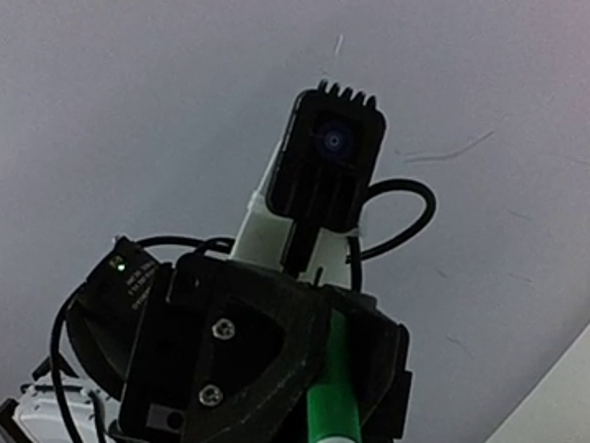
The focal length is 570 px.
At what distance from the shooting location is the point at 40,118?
628 millimetres

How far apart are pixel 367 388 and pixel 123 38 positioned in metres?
0.613

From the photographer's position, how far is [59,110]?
0.629 m

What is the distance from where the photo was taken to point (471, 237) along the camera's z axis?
64.5 cm

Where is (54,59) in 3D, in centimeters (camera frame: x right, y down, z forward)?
(-29.2, -20.0, 62.9)

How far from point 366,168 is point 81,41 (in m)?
0.542

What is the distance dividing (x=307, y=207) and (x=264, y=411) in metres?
0.098

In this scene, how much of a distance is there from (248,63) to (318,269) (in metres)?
0.462

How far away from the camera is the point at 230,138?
0.637 metres

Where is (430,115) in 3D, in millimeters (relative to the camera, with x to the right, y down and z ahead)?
(157, -127, 647)

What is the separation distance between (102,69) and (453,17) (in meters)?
0.426

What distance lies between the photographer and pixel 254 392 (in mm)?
140

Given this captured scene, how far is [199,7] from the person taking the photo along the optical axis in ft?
2.092

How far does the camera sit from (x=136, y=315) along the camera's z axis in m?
0.260

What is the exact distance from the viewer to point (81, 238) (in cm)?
62.8

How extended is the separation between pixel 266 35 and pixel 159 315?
1.671ft

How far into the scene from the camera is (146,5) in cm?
63.5

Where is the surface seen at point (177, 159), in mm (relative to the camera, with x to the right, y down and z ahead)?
(-133, -71, 634)
